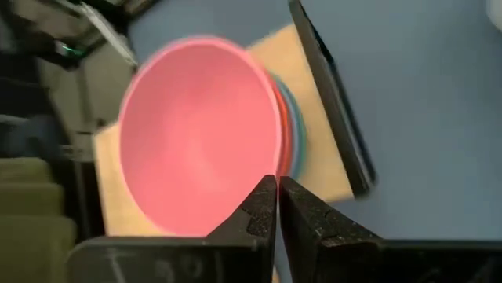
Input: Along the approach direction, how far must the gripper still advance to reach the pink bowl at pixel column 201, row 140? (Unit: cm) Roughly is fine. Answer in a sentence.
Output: The along-axis distance from the fingertips to the pink bowl at pixel column 201, row 140 works out to 13 cm.
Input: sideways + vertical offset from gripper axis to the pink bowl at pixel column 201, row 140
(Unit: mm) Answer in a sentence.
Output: The gripper should go 58 mm to the left and 26 mm down.
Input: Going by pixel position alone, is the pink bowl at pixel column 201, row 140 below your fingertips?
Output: No.
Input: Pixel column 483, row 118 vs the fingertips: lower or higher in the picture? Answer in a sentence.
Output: Pixel column 483, row 118 is higher in the picture.
